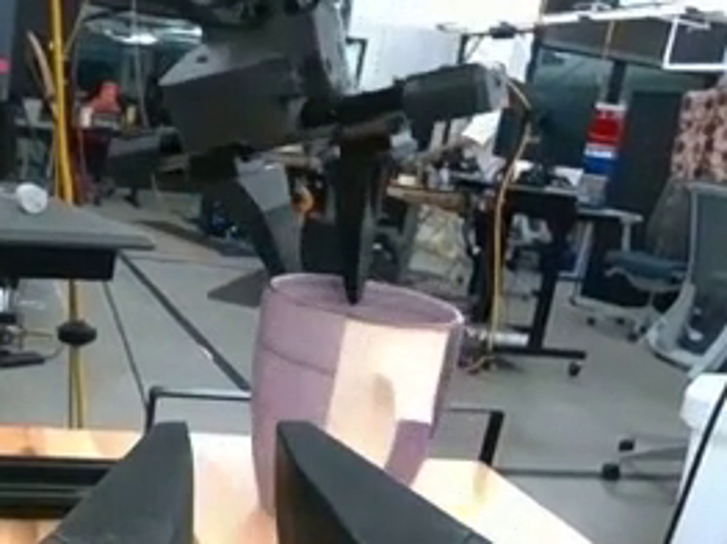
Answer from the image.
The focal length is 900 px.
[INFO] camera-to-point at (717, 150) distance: 5.6 meters
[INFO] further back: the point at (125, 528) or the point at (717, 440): the point at (717, 440)
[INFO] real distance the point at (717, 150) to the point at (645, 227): 0.6 meters
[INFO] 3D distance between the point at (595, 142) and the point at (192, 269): 2.4 meters
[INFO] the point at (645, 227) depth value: 5.4 meters
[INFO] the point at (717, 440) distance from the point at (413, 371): 2.3 meters
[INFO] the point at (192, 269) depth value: 5.5 meters
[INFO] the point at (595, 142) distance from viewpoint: 5.2 meters
